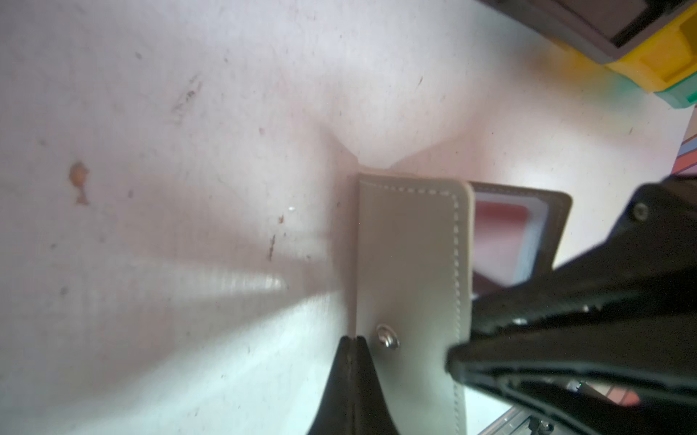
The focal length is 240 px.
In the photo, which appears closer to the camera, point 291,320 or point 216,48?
point 216,48

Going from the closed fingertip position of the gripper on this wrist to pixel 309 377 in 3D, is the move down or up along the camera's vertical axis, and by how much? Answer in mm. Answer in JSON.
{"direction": "down", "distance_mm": 26}

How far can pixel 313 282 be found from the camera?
0.363 feet

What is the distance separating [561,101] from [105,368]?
286mm

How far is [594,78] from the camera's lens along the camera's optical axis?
0.657 feet

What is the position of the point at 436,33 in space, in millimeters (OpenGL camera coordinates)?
(39, 75, -108)

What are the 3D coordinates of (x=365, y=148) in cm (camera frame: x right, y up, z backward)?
(0.7, 2.6, -10.4)

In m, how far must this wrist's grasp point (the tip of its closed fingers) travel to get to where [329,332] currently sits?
0.029

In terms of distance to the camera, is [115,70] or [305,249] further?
[305,249]

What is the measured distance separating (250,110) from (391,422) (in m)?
0.092

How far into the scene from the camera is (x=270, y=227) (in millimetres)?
93

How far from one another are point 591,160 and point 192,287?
1.106ft

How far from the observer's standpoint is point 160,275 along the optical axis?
3.11 inches

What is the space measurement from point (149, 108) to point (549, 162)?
0.247 meters

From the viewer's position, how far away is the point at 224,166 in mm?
80

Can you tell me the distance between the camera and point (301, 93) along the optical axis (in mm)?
86

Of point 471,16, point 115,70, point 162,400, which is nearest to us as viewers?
point 115,70

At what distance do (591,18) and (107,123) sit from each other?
0.656 ft

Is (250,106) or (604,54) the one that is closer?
(250,106)

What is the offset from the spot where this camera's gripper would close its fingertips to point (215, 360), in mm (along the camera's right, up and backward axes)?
(-53, -3, -1)

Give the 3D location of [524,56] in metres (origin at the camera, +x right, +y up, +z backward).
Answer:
(0.105, 0.089, -0.146)

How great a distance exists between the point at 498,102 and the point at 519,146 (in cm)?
3.9

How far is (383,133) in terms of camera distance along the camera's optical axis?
4.19 inches

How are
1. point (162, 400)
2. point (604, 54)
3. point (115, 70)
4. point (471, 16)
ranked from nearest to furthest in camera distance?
point (115, 70), point (162, 400), point (471, 16), point (604, 54)

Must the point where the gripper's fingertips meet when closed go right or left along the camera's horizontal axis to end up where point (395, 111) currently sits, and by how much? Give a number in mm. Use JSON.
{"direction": "right", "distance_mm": 20}

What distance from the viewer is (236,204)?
85 mm

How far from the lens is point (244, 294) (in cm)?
9.5
